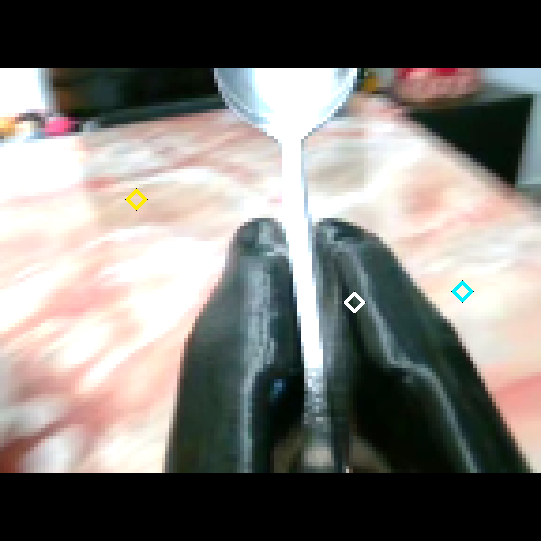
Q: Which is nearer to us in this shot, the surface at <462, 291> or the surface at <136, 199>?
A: The surface at <462, 291>.
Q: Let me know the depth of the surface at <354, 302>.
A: 0.069 m.
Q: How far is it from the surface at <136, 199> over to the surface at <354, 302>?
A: 0.387 m.
